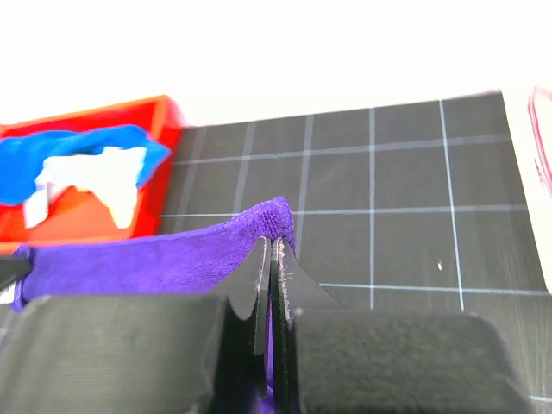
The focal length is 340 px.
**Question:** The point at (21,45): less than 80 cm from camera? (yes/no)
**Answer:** Yes.

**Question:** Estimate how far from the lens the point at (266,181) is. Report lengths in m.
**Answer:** 0.563

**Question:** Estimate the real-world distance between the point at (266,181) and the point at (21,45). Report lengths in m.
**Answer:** 0.455

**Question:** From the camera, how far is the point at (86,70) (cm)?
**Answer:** 58.2

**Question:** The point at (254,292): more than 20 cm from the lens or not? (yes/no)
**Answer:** No.

